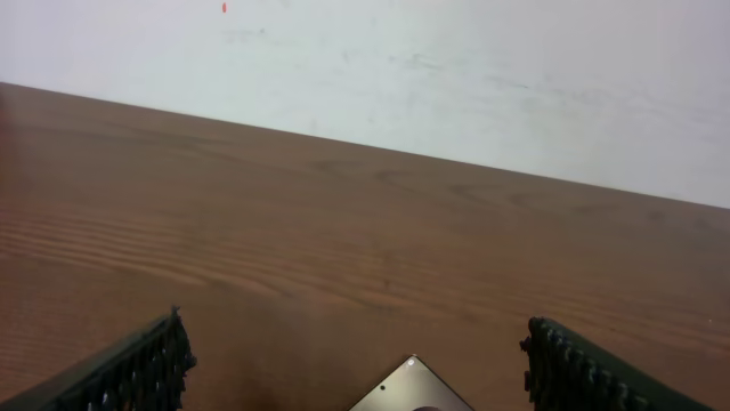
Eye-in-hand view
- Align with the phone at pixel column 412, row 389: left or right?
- right
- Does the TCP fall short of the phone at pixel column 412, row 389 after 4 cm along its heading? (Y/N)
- Y
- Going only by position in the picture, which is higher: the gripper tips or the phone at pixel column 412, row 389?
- the gripper tips
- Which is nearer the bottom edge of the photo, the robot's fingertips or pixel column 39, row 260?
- the robot's fingertips
